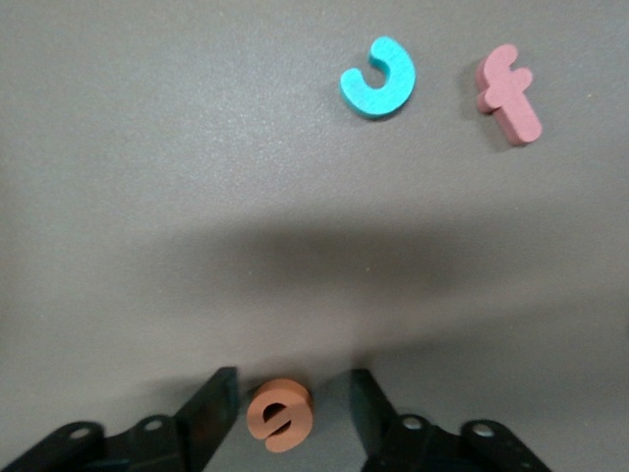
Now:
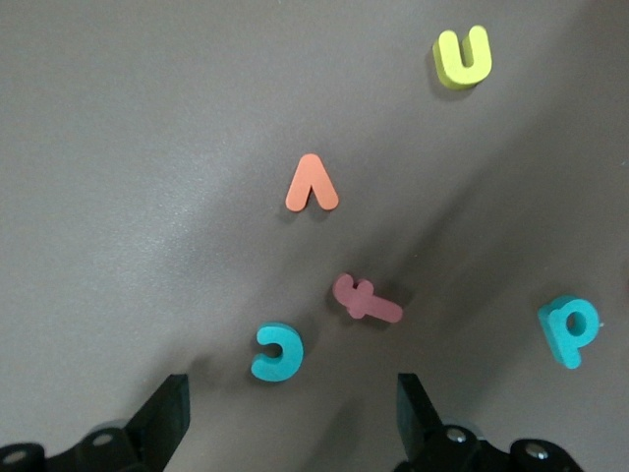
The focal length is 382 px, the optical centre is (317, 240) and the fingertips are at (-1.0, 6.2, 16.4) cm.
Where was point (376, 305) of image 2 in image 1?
[519, 106]
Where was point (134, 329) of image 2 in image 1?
out of view
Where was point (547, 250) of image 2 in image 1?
out of view
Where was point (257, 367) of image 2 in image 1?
[352, 81]
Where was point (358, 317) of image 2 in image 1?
[491, 104]
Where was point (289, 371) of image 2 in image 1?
[383, 106]
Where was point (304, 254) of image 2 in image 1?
out of view
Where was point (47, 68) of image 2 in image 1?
out of view
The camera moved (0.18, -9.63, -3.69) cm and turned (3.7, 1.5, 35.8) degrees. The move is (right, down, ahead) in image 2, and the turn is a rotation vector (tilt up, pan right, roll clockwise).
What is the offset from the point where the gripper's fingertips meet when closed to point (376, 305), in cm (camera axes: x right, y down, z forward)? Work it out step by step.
Same point in image 1: (519, 106)
Lens distortion: small
Corrected for the turn = (519, 106) rotated by (-3.7, -1.5, -35.8) degrees = (397, 47)
Disparity in y = 47 − 305 = -258 px
Pixels from centre = 47 − 240 = -193 px
Depth = (focal length × move down − pixels from centre × move ahead) / disparity = (382 × (-9.63) − (-193) × (-3.69)) / (-258) = (-3678.66 − 712.17) / (-258) = -4390.83 / (-258) = 17.0 cm
Right of the camera = (x − centre x) × depth / focal length = (376 − 317) × 17.0 / 382 = 2.6 cm
Down from the camera = (y − centre y) × depth / focal length = (305 − 240) × 17.0 / 382 = 2.9 cm
From the fingertips = (right, down, depth) − fingertips = (2.6, 2.9, 17.0) − (-1.0, 6.2, 16.4) = (3.6, -3.3, 0.6) cm
Between the fingers? no
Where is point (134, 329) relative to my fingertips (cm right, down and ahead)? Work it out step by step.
Same point in image 1: out of view, so can't triangulate
Depth by eye ≈ 16.5 cm
Right of the camera = (x − centre x) × depth / focal length = (134 − 317) × 16.5 / 382 = -7.9 cm
Down from the camera = (y − centre y) × depth / focal length = (329 − 240) × 16.5 / 382 = 3.8 cm
From the fingertips = (right, down, depth) − fingertips = (-7.9, 3.8, 16.5) − (-1.0, 6.2, 16.4) = (-6.9, -2.4, 0.1) cm
Between the fingers? no
